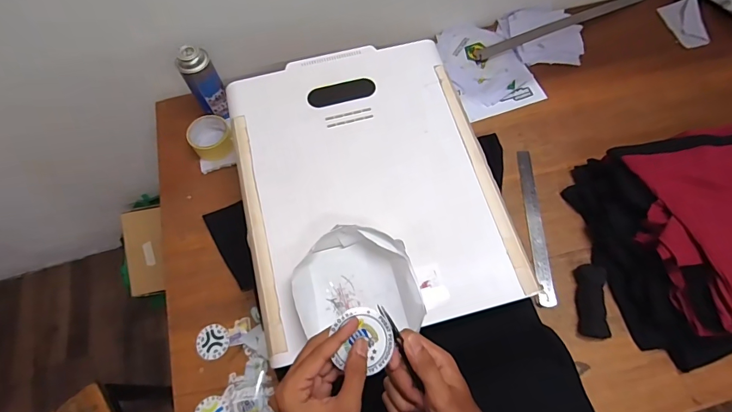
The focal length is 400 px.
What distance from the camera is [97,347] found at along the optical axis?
1.52 m

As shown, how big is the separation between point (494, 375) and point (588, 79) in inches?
28.48

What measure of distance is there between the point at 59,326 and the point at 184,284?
1.20 m

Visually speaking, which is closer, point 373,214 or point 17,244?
point 373,214

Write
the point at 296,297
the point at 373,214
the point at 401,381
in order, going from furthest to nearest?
1. the point at 373,214
2. the point at 296,297
3. the point at 401,381

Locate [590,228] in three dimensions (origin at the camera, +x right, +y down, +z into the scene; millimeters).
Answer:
(434, 44, 775)

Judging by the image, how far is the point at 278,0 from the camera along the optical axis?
778 millimetres

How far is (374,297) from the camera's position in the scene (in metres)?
0.58

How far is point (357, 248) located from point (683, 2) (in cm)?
105.3

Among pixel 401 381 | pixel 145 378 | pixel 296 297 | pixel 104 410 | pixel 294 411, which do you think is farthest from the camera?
pixel 145 378

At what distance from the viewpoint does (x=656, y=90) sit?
3.102 feet

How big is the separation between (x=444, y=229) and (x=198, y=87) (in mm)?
579

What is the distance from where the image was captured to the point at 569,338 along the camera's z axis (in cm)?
71.4

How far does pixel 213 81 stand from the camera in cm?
83.5

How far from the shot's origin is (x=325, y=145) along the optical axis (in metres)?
0.68

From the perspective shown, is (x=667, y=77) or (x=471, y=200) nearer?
(x=471, y=200)

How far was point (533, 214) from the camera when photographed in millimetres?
802

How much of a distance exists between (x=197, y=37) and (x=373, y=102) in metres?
0.39

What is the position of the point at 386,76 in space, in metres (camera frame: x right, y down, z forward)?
(0.038, -0.235, 0.728)

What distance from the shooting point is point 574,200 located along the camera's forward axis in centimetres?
80.4

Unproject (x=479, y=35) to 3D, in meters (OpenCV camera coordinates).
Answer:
(0.275, -0.415, 0.975)

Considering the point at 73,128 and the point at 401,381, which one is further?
the point at 73,128

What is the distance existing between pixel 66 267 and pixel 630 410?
186.9cm
